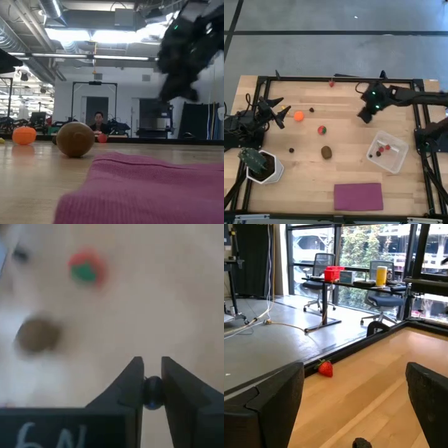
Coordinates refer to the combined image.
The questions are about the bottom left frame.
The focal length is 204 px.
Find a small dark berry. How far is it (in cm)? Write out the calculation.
Pixel: (152, 392)
Opposite edges: (153, 376), (153, 409)
Span in pixels = 409 - 376 = 33 px
Physical span ≈ 1.5 cm
Depth = focal length * physical span / span in pixels = 204 * 1.5 / 33 = 9.3 cm
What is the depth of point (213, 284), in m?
0.20
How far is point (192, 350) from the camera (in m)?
0.21
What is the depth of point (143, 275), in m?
0.25
